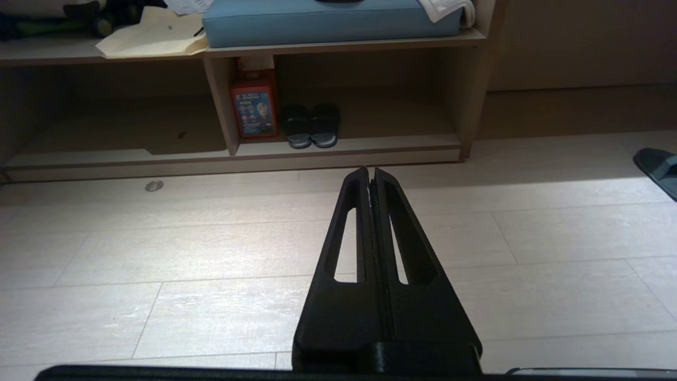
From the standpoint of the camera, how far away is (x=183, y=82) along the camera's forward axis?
149.4 cm

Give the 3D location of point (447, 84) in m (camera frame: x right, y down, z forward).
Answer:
(0.406, -0.408, 1.300)

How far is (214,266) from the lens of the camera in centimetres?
92.1

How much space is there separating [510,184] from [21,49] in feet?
5.08

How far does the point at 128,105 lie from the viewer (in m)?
1.47

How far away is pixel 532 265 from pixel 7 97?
1775 mm

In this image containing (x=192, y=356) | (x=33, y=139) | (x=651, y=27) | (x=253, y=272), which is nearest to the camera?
(x=192, y=356)

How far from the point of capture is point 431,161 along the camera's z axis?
1.23m

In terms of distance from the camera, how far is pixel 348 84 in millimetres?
1539

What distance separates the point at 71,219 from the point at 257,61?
79.4cm

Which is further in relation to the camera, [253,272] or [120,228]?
[120,228]

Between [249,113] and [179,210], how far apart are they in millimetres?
398

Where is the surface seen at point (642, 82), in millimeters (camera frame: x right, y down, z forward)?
(1434, -521, 1616)

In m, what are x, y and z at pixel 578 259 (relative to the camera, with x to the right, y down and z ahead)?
(0.638, 0.177, 0.909)

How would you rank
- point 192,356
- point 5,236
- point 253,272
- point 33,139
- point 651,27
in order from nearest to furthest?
1. point 192,356
2. point 253,272
3. point 5,236
4. point 33,139
5. point 651,27

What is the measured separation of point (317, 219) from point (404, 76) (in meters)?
0.84

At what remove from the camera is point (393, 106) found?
140.0 centimetres

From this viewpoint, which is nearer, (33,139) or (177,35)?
(177,35)

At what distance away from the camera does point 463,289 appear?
2.789ft

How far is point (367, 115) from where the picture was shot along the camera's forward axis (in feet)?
4.45

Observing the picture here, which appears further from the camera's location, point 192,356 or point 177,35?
point 177,35

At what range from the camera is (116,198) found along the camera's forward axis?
1.14m

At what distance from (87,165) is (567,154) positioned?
1.71 m
